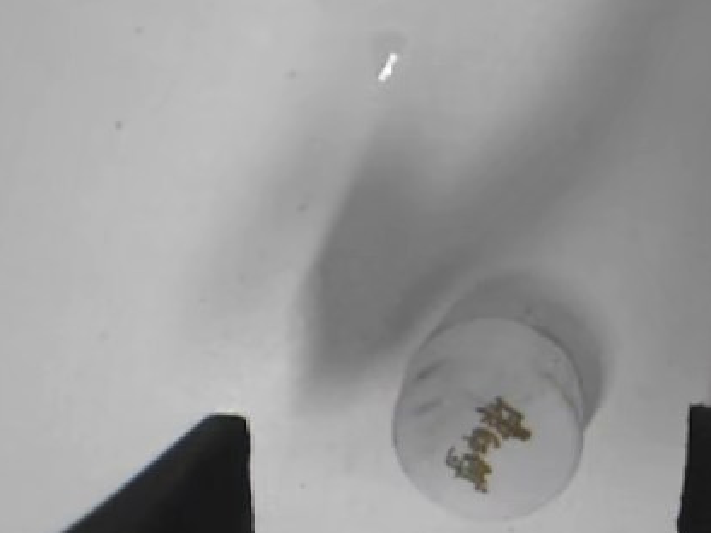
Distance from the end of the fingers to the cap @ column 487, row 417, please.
That's about 0.8 cm.
